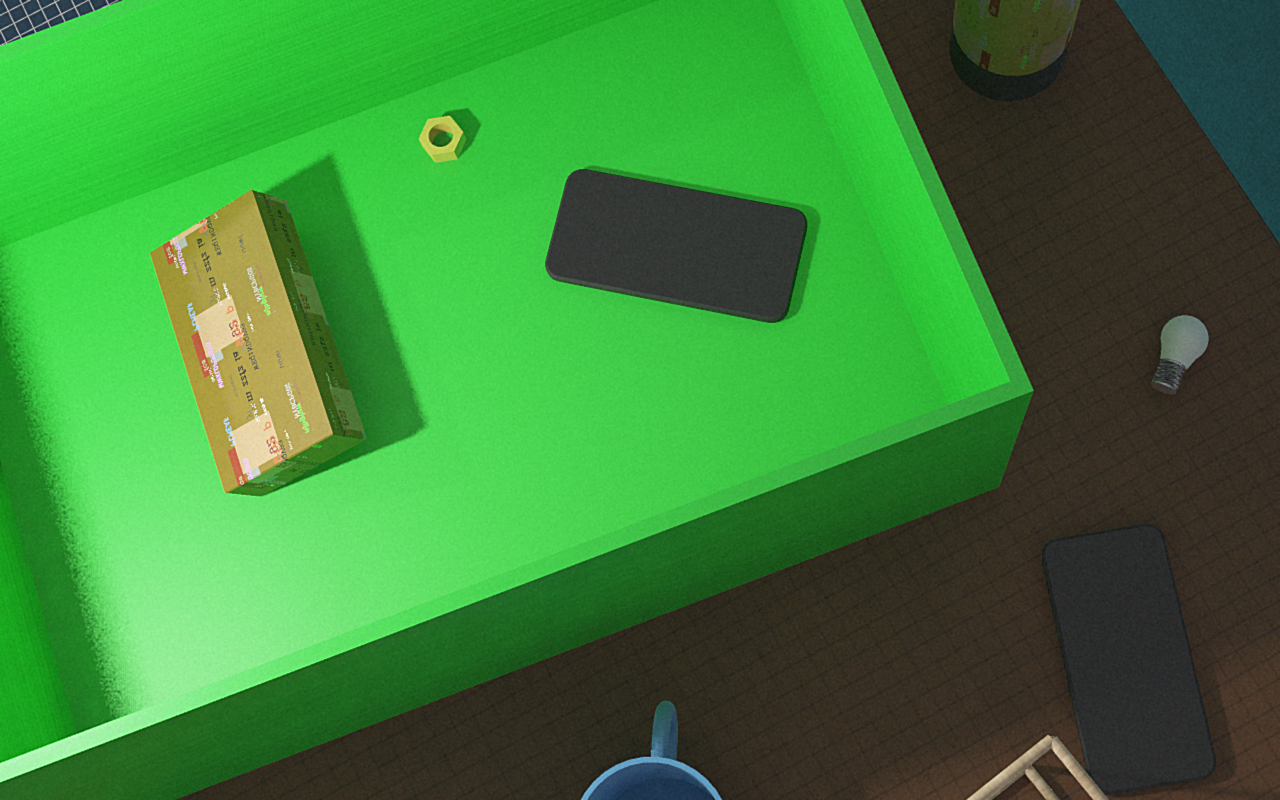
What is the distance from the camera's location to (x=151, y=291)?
1.338 m

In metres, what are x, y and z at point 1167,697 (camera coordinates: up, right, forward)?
(-0.177, 0.314, 1.204)

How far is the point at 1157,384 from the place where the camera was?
124.5cm

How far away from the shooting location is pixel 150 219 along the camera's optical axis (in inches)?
53.21

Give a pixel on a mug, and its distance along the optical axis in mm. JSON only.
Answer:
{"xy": [654, 770], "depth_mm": 1173}

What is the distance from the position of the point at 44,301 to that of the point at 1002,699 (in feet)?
2.204

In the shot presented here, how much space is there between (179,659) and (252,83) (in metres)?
0.364

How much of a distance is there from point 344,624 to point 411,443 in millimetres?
122

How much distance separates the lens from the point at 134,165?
1.316m

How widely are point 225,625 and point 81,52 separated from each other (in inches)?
14.28

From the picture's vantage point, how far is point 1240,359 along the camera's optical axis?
4.143 ft

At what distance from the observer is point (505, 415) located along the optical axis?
129.3 centimetres

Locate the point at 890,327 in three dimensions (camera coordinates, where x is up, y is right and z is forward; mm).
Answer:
(46, 159, 1286)

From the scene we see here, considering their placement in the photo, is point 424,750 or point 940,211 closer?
point 940,211

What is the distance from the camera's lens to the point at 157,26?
117.3 cm

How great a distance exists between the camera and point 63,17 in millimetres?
2109

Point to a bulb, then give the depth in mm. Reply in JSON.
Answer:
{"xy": [1179, 351], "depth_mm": 1243}

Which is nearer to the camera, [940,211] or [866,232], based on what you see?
[940,211]

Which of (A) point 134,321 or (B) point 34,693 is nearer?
(B) point 34,693
